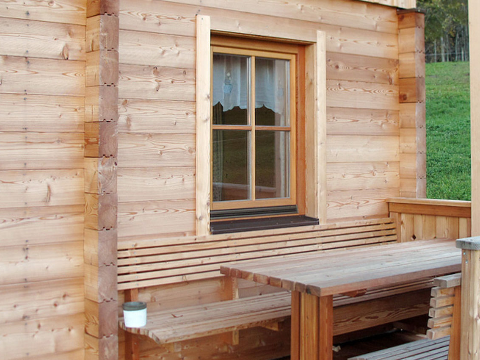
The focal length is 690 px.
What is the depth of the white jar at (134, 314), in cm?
356.4
